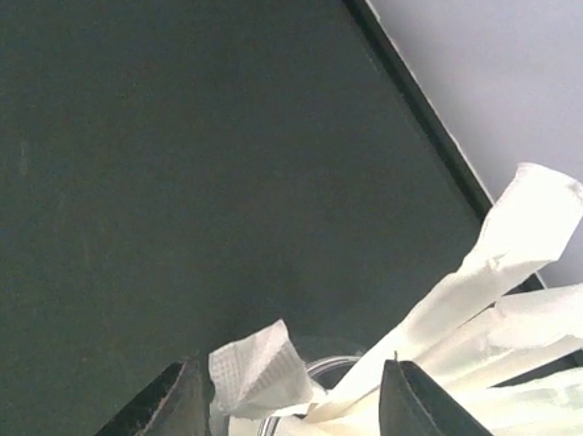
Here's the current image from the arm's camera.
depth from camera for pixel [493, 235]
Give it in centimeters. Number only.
9.2

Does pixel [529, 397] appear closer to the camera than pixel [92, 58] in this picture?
yep

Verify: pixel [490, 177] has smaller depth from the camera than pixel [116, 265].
nope

